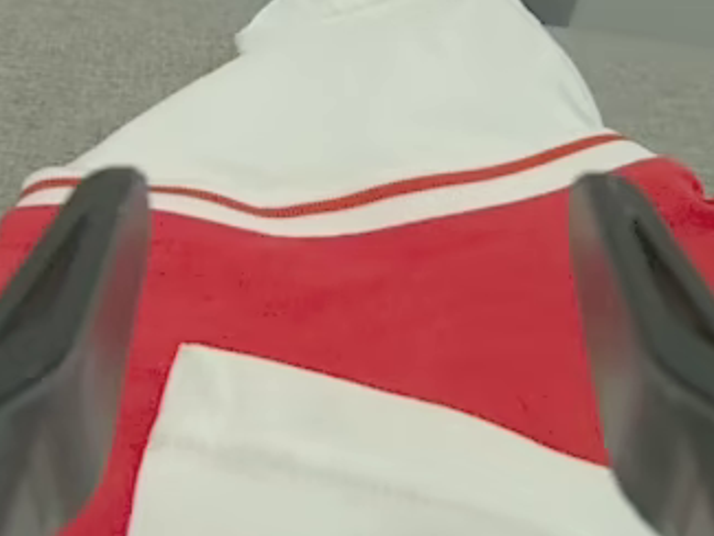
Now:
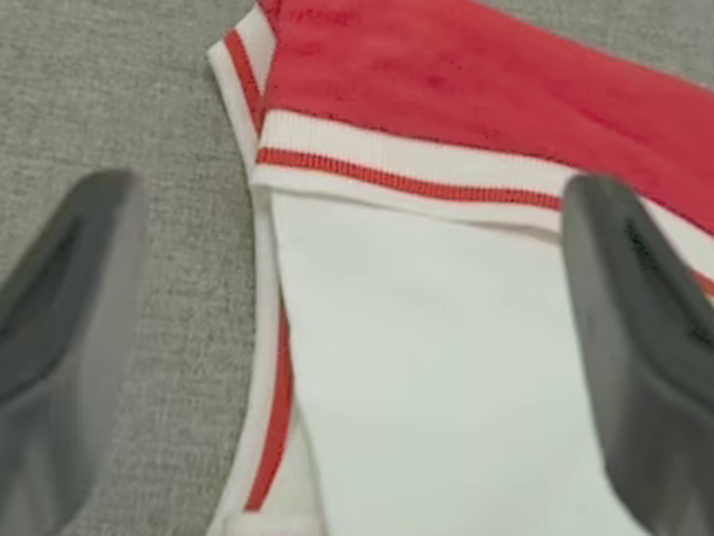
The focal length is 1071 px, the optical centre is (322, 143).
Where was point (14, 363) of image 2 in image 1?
on the gripper
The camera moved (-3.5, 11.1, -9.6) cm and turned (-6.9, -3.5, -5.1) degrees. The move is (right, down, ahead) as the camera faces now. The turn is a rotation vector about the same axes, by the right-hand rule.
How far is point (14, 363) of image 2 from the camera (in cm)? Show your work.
In image 1: it moves with the camera, so can't triangulate
Depth by eye ~ 8.0 cm
